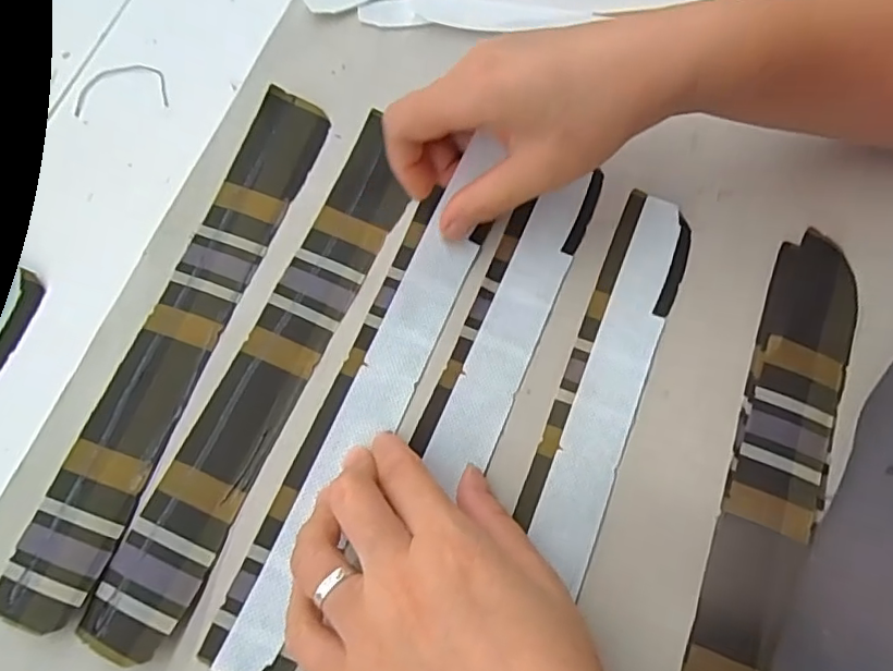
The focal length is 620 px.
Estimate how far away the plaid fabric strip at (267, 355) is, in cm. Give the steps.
Edges: (390, 167), (110, 655)
Actual size ≈ 24.9 cm
Size in the image = √((390 - 110)² + (655 - 167)²) = 563 px
Depth = focal length × actual size / size in the image = 620 × 24.9 / 563 = 27.4 cm
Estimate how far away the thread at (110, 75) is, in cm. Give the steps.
Edges: (75, 102), (167, 92)
Actual size ≈ 4.9 cm
Size in the image = √((167 - 75)² + (102 - 92)²) = 93 px
Depth = focal length × actual size / size in the image = 620 × 4.9 / 93 = 32.7 cm
